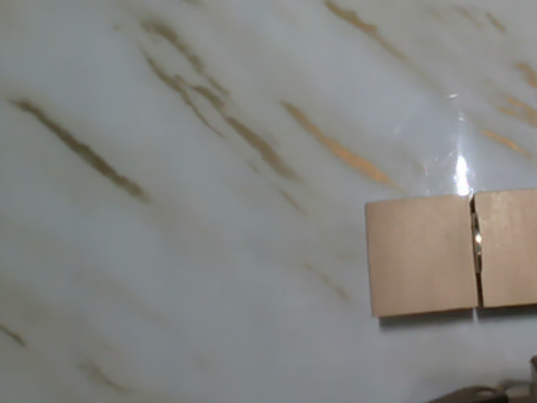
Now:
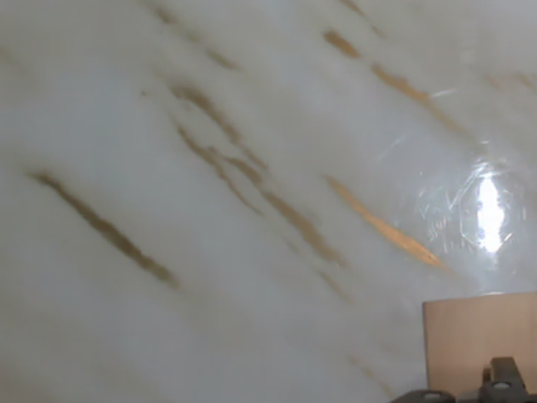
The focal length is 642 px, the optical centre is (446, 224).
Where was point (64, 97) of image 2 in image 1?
[43, 32]
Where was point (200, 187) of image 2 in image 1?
[168, 112]
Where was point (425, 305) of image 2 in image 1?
[366, 206]
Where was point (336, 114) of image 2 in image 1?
[293, 45]
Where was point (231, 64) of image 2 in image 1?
[195, 0]
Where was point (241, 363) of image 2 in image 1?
[208, 270]
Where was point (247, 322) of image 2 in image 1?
[212, 233]
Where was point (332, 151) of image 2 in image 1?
[289, 79]
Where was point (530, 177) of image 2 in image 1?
[470, 102]
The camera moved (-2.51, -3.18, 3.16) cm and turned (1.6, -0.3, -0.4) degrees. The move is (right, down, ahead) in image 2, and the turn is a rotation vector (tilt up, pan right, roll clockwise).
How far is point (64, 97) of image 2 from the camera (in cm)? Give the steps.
Match in image 1: (43, 32)
Lens distortion: small
With the camera's turn undone = (43, 32) rotated by (-1.6, 0.3, 0.4) degrees = (52, 49)
Disparity in y = 49 - 97 = -48 px
Pixels from centre = 49 - 224 = -175 px
Depth = (focal length * move down - pixels from centre * move ahead) / disparity = (642 * (-3.18) - (-175) * 3.16) / (-48) = (-2041.56 - (-553)) / (-48) = -1488.56 / (-48) = 31.0 cm
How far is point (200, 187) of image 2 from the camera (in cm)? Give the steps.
Match in image 1: (168, 112)
Lens distortion: small
With the camera's turn undone = (168, 112) rotated by (-1.6, 0.3, 0.4) degrees = (174, 129)
Disparity in y = 129 - 187 = -58 px
Pixels from centre = 129 - 224 = -95 px
Depth = (focal length * move down - pixels from centre * move ahead) / disparity = (642 * (-3.18) - (-95) * 3.16) / (-58) = (-2041.56 - (-300.2)) / (-58) = -1741.36 / (-58) = 30.0 cm
